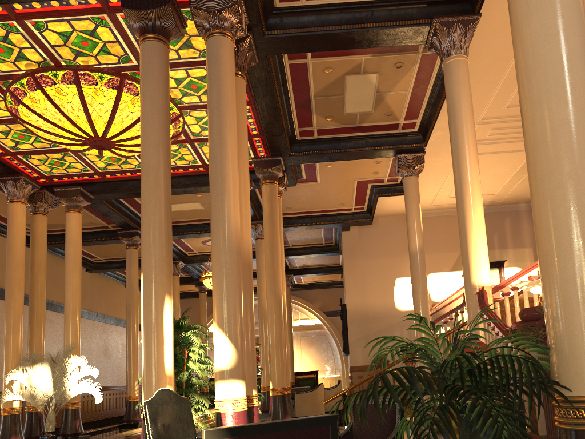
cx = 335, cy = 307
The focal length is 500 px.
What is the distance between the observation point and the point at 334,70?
8.42m

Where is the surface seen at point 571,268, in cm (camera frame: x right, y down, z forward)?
(107, -18, 223)

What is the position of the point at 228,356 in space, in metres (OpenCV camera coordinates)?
(-1.15, 0.54, 5.58)

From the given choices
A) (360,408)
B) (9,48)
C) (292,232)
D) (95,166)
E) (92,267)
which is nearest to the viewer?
(360,408)

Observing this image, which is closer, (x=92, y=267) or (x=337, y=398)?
(x=337, y=398)

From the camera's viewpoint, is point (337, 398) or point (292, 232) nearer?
point (337, 398)

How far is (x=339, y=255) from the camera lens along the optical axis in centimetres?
2142

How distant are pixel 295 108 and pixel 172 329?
5.64m

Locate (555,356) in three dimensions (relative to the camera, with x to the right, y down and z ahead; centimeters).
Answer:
(104, 22, 229)

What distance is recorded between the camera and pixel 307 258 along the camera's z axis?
21521mm

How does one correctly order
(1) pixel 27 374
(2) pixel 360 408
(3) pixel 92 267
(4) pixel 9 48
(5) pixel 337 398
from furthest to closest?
1. (3) pixel 92 267
2. (5) pixel 337 398
3. (1) pixel 27 374
4. (4) pixel 9 48
5. (2) pixel 360 408

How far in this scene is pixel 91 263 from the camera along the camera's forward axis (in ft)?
63.9

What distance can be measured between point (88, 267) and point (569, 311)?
20242 millimetres

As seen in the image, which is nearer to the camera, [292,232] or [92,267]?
[292,232]

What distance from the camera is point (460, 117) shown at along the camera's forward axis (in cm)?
682

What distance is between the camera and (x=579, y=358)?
7.18 ft

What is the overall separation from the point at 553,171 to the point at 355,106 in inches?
314

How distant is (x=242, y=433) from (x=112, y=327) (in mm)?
21814

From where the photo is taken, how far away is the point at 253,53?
23.7 feet

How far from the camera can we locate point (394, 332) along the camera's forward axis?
1636 cm

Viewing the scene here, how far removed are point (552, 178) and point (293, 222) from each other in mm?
13945

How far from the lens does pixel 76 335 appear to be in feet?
37.2

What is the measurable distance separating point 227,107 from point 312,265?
55.5 ft
